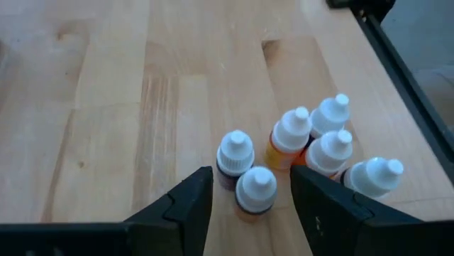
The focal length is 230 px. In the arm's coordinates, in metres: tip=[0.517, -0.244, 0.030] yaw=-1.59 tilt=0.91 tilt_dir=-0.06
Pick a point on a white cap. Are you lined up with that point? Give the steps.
White cap: at (256, 191)
Where the gripper would land, going straight down: (250, 170)
Offset right in the picture: about 0.000 m
Offset up in the picture: about -0.014 m
Picture right, in the arm's axes = (cos(yaw), sin(yaw)) = (cos(-1.59), sin(-1.59)) = (-0.019, -1.000)
Picture up, in the arm's axes = (-sin(yaw), cos(yaw)) = (1.000, -0.019)
Move = offset right * picture right + offset up * picture up = 0.000 * (-0.019, -1.000) + (-0.014) * (1.000, -0.019) = (-0.014, 0.000) m
Goal = tip + move = (0.517, -0.244) + (-0.014, 0.000) = (0.503, -0.244) m
Length of the move = sqrt((-0.014)^2 + 0.000^2) = 0.014 m
Lined up (within 0.02 m)? 0.014 < 0.02, so yes
